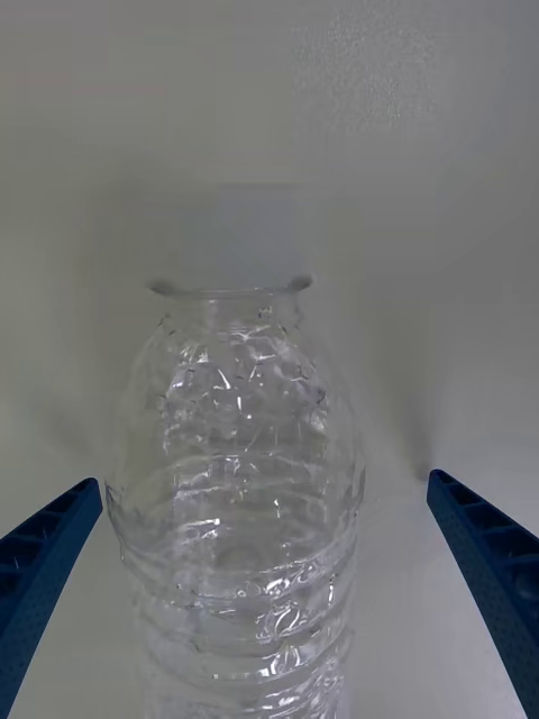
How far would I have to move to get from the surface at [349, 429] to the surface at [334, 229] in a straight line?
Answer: 6.1 centimeters
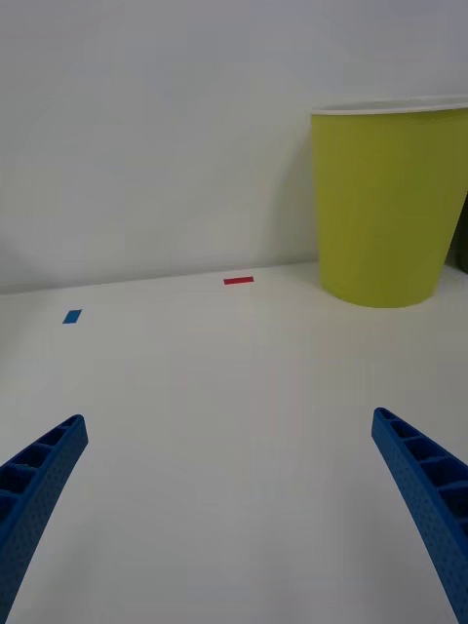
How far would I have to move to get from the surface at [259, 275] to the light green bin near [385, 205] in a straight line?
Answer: 22.8 centimeters
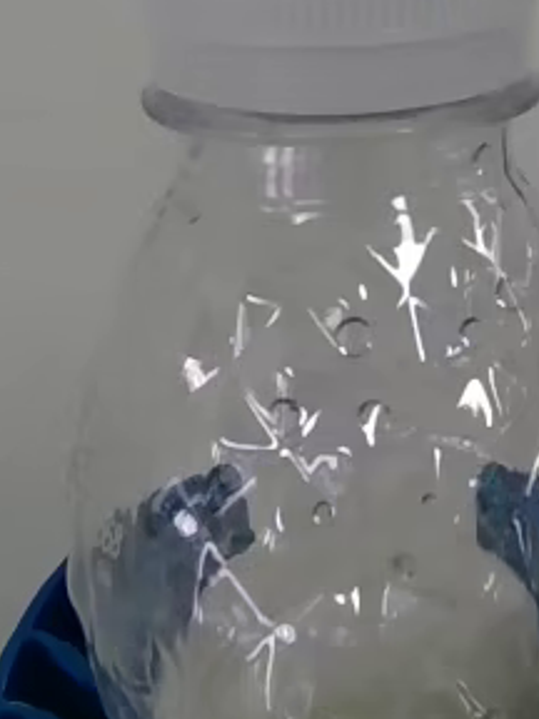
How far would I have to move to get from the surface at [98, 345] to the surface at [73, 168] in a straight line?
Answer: 3.6 centimeters
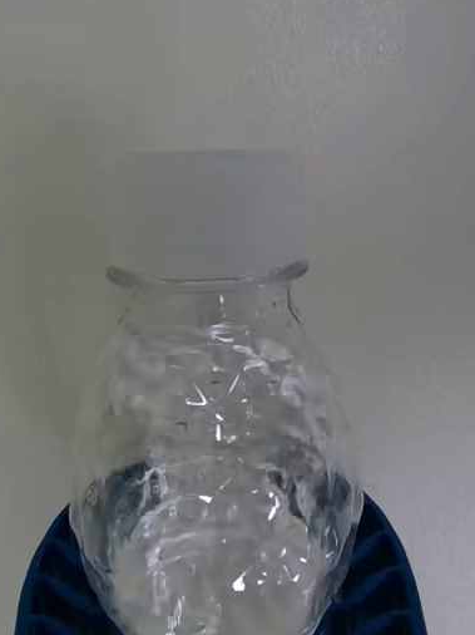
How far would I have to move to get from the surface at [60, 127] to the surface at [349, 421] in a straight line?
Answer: 10.1 centimeters
